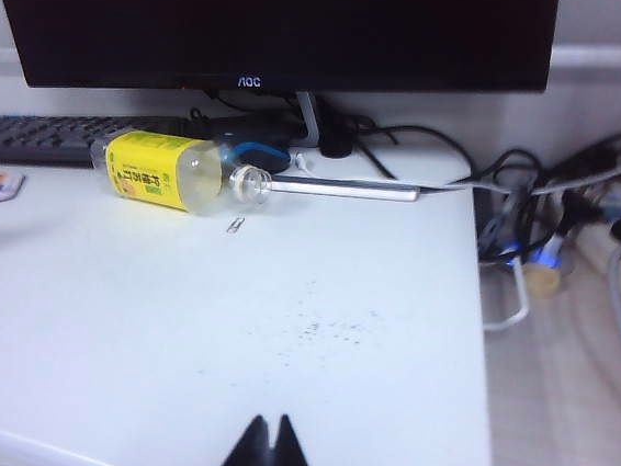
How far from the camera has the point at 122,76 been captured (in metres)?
0.527

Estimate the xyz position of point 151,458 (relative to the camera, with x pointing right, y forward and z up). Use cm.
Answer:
(-7.0, 22.4, -10.0)

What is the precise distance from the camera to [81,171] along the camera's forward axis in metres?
0.545

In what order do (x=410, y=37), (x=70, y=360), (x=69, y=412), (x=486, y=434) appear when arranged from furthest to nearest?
(x=410, y=37) > (x=70, y=360) > (x=69, y=412) > (x=486, y=434)

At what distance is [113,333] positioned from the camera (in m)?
0.301

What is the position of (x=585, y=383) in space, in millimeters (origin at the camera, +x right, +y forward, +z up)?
(180, 326, -99)

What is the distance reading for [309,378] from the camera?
0.858 ft

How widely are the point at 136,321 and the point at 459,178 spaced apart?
32.5cm

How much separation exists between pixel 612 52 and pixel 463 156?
174mm

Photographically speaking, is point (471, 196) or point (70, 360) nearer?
point (70, 360)

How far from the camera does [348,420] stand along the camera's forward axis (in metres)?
0.237

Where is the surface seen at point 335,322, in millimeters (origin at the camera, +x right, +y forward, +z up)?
(15, 300, -54)

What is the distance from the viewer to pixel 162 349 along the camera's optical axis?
28.7cm

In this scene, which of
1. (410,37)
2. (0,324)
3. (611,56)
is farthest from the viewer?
(611,56)

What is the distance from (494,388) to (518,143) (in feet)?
1.056

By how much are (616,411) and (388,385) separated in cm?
16.0

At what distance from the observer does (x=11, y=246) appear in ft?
1.329

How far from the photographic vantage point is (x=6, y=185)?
50.8 cm

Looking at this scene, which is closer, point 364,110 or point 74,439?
point 74,439

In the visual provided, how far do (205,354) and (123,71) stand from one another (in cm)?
36.5

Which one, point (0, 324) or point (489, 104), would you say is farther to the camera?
point (489, 104)

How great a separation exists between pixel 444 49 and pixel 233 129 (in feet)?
0.790

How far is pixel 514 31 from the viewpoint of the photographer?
1.329 feet
